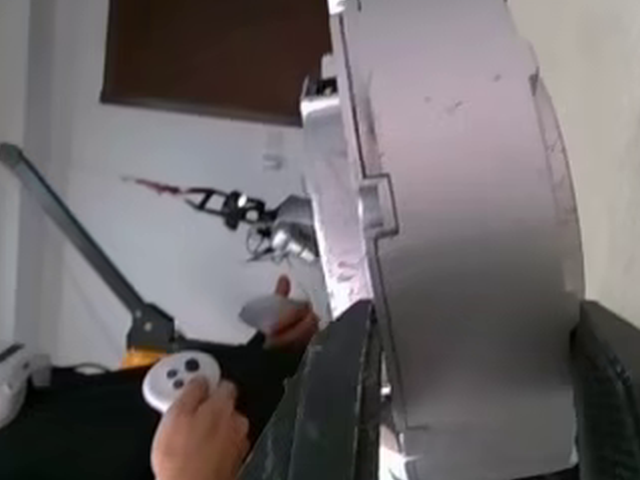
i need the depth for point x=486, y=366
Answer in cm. 9.8 cm
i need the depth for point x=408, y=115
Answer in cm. 9.6 cm
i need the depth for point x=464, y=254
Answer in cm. 9.3 cm
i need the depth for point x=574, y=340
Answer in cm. 9.5 cm
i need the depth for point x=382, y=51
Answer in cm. 10.2 cm
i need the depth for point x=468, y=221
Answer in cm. 9.3 cm
